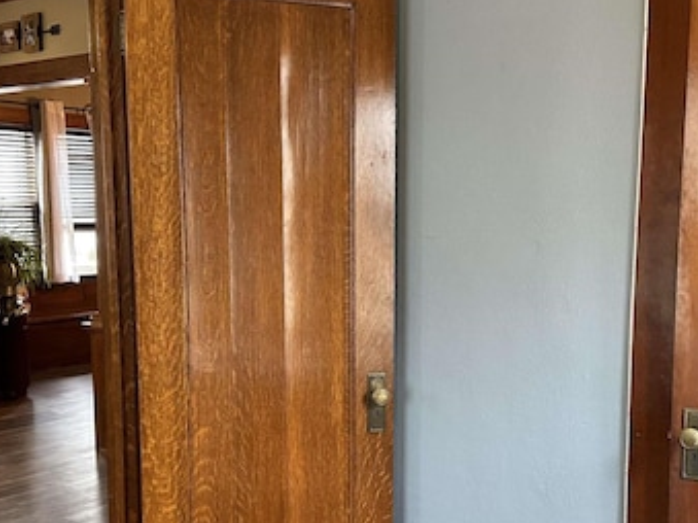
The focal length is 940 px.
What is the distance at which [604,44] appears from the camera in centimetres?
238

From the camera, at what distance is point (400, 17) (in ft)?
9.18

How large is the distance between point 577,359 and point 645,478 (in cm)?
36

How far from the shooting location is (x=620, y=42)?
7.73 ft

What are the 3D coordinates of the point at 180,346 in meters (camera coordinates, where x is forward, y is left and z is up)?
(2.57, 0.46, -0.23)

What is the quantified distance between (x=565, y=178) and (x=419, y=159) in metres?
0.48

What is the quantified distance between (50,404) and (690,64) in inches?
224

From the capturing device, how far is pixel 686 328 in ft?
7.22

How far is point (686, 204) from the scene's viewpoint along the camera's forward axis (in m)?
2.19

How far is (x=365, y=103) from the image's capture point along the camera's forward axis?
2684 millimetres

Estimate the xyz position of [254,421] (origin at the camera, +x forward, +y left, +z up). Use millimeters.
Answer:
(2668, 270, -457)

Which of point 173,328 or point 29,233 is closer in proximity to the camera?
point 173,328

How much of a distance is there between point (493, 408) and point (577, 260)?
51 centimetres

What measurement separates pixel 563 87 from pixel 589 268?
1.56 feet

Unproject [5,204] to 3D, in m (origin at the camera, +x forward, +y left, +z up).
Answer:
(7.93, 2.82, 0.45)

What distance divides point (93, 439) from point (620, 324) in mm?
4137

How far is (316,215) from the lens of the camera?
2672 mm

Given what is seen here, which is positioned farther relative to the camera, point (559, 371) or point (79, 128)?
point (79, 128)

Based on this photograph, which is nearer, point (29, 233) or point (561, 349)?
point (561, 349)

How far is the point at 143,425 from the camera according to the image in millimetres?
2562

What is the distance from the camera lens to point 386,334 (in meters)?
2.73
